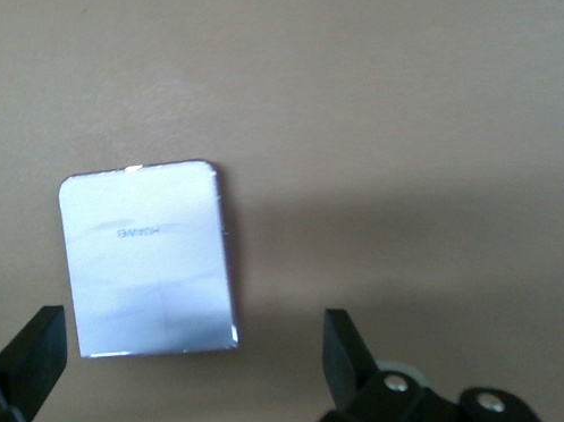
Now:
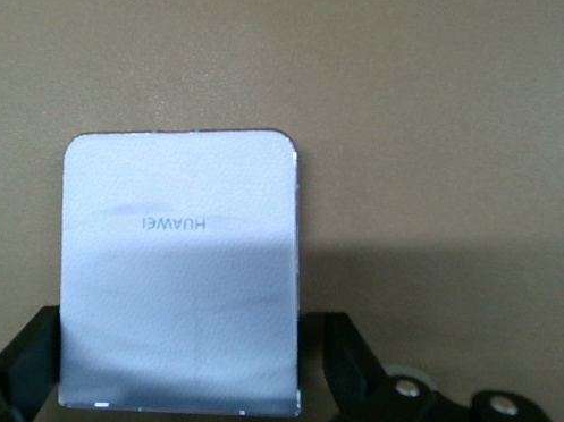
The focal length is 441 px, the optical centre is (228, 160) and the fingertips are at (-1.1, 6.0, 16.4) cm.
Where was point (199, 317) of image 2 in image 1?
[163, 292]
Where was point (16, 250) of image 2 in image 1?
[38, 261]
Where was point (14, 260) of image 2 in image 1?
[38, 268]
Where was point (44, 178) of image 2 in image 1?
[48, 209]
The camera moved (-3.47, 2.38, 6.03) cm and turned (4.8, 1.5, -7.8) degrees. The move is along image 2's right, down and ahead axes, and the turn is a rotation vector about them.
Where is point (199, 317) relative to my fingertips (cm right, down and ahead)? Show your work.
Same point in image 1: (163, 292)
Lens distortion: small
Corrected for the turn = (163, 292) rotated by (-4.8, -1.5, 7.8) degrees = (129, 323)
Shift in x = 129 - 199 = -70 px
Pixels from centre = 129 - 228 = -99 px
Depth = (focal length * move right - pixels from centre * move ahead) / shift = (441 * (-3.47) - (-99) * 6.03) / (-70) = (-1530.27 - (-596.97)) / (-70) = -933.3 / (-70) = 13.3 cm
Right of the camera = (x - centre x) * depth / focal length = (199 - 228) * 13.3 / 441 = -0.9 cm
Down from the camera = (y - centre y) * depth / focal length = (317 - 160) * 13.3 / 441 = 4.7 cm
From the fingertips = (right, down, depth) - fingertips = (-0.9, 4.7, 13.3) - (-1.1, 6.0, 16.4) = (0.2, -1.3, -3.1) cm
If I closed now, would that point be between the fingertips? maybe
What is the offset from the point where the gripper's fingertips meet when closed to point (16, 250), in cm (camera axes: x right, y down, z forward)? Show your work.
Same point in image 1: (38, 261)
Lens distortion: small, but the parallax is too slight for a reliable depth
Estimated depth: about 15.6 cm
Right of the camera = (x - centre x) * depth / focal length = (16 - 228) * 15.6 / 441 = -7.5 cm
Down from the camera = (y - centre y) * depth / focal length = (250 - 160) * 15.6 / 441 = 3.2 cm
From the fingertips = (right, down, depth) - fingertips = (-7.5, 3.2, 15.6) - (-1.1, 6.0, 16.4) = (-6.4, -2.8, -0.8) cm
If I closed now, would that point be between the fingertips? no
